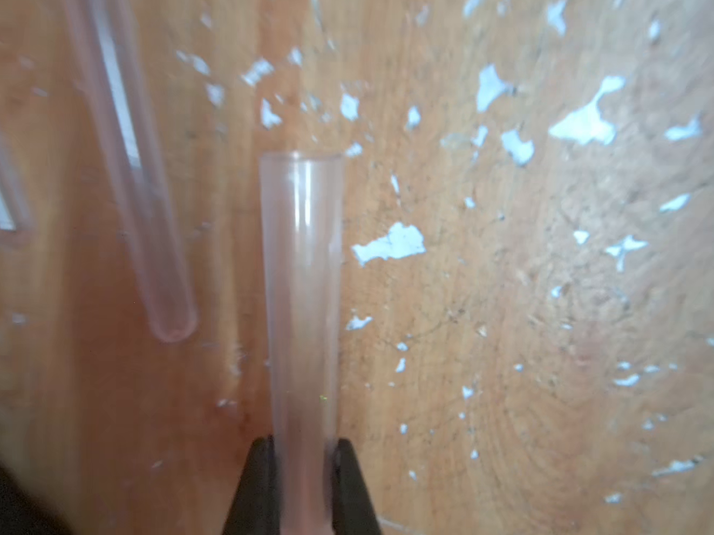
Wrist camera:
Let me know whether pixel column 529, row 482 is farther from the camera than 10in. No.
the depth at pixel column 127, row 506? About 14.2cm.
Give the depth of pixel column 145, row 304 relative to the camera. 11.8cm, roughly.
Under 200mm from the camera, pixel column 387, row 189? Yes.
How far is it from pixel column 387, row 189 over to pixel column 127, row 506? I'd say 15.7cm.
